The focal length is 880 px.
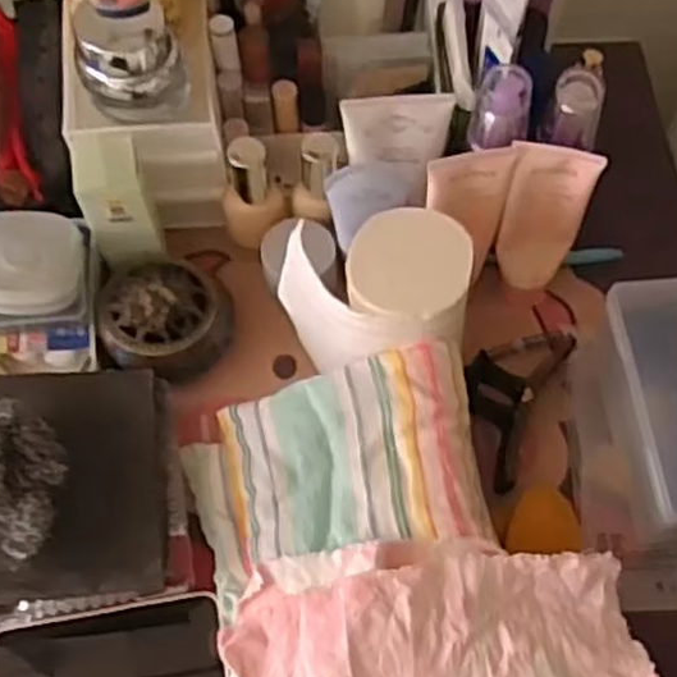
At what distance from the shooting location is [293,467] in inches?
22.30

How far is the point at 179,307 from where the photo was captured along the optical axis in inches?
24.89

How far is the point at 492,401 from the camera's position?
630mm

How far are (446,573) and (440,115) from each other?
1.007 ft

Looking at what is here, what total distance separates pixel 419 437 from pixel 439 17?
0.327m

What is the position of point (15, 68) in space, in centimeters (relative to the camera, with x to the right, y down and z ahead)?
(-21.9, -18.1, 67.6)

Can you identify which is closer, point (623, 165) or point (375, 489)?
point (375, 489)

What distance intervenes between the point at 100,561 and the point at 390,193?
30.5 cm

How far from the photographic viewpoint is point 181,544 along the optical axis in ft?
1.864

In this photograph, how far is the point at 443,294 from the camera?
549 mm

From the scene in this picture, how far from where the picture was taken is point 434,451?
0.547 meters

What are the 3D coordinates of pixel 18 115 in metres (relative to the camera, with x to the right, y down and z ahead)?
(-0.218, -0.149, 0.671)

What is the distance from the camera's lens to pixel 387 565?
20.34 inches

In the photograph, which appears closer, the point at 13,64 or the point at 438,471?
the point at 438,471

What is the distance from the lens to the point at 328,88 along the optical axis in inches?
28.30

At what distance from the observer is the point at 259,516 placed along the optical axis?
564mm

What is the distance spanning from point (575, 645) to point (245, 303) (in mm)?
349

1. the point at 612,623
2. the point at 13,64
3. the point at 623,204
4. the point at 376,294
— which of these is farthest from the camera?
the point at 623,204

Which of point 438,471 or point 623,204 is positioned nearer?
point 438,471

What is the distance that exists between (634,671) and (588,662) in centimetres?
2.6

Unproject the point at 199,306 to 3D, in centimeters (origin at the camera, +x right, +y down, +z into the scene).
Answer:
(-9.5, -1.9, 64.0)

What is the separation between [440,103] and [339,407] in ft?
0.708

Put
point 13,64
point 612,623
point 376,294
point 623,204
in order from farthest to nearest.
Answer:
1. point 623,204
2. point 13,64
3. point 376,294
4. point 612,623
